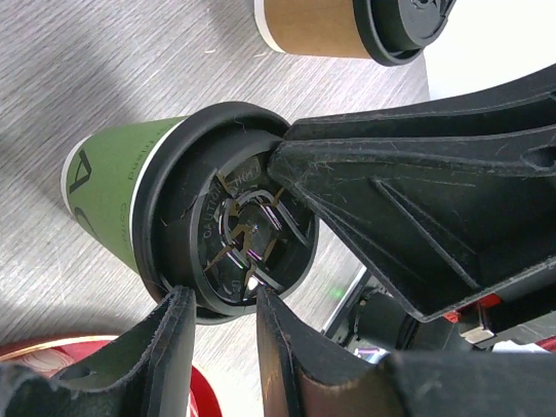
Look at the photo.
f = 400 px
Which way must you shift to be aligned with the black lid at <398, 25>: left or right?
right
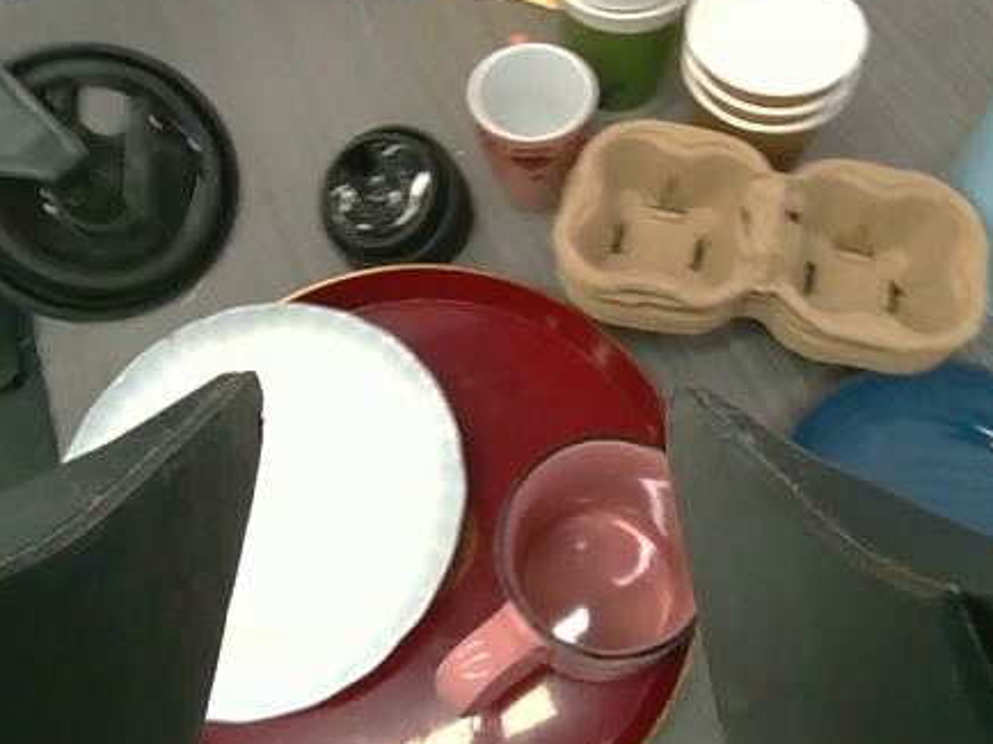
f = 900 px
Which way must you shift to be aligned with the black lid at <394, 193>: left or right?
left
